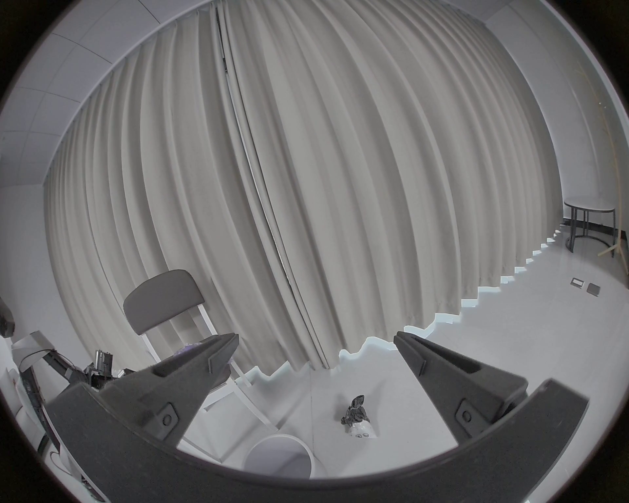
How far off is the point at column 444, row 213 from whoever took this picture? I need it in cm. A rough figure will do.
Answer:
Approx. 70 cm.
Estimate the camera's range to the point at column 408, row 279. I need it in cm. A rough figure will do.
Answer:
Approx. 80 cm.
Along the viewing direction, how far away is the point at column 345, row 305? I need it in cm. A rough figure will do.
Answer:
Approx. 81 cm.
The point at column 166, row 290 is how far from the camera? I need it in cm. A rough figure will do.
Answer:
Approx. 63 cm.
whats closer to the camera the point at column 463, row 288 or the point at column 374, row 100
Answer:
The point at column 374, row 100.
I want to know how far the point at column 310, row 202 is from the camera. I need it in cm. A rough figure will do.
Answer:
Approx. 70 cm.
how far the point at column 345, row 305 from the point at column 408, row 279
I need it in cm. A rough figure will do.
Answer:
Approx. 36 cm.
